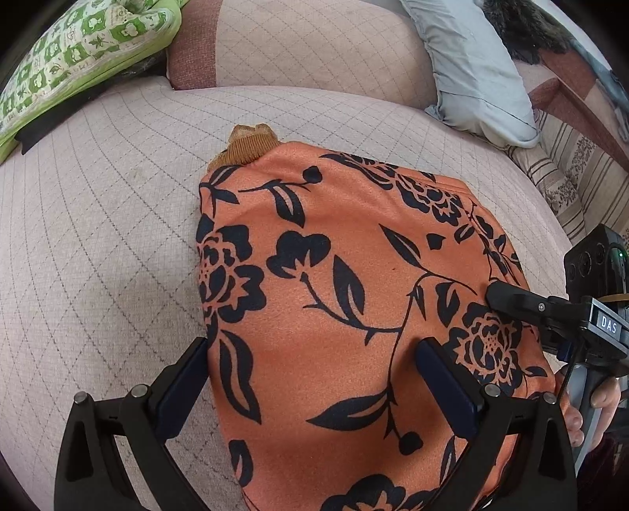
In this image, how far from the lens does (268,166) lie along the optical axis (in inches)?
6.11

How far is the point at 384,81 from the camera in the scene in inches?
14.51

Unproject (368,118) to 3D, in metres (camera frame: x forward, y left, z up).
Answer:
(0.300, -0.081, 0.224)

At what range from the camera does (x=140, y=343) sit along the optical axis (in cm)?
11.6

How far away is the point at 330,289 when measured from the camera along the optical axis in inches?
4.33

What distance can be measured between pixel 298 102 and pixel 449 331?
0.343 m

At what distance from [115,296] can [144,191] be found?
0.100m

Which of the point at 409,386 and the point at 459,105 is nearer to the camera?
the point at 409,386

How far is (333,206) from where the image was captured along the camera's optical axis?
0.142 m

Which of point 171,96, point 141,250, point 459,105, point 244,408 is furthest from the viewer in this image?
point 459,105

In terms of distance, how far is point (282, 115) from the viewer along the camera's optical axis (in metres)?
0.260

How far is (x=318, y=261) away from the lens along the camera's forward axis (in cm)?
11.6

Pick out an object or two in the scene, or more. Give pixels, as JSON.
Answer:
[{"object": "pale quilted sofa seat", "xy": [98, 236]}, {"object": "light blue pillow", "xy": [480, 67]}, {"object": "matching backrest", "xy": [315, 43]}, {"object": "green patterned cushion", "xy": [79, 51]}, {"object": "ribbed tan cuff", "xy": [252, 144]}]

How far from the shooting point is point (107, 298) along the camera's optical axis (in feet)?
0.396

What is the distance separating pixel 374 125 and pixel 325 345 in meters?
0.317

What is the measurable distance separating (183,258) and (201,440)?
0.116 m

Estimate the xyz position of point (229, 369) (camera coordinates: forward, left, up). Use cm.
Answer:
(9.0, 3.5, -4.2)

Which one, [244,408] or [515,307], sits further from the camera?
[515,307]
